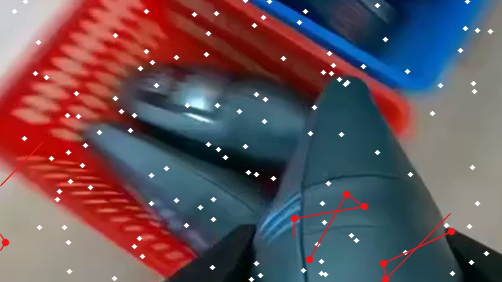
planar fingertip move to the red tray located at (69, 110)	left by 0.123 m and up by 0.010 m
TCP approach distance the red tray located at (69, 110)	0.111 m
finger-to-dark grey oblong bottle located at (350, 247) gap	0.034 m
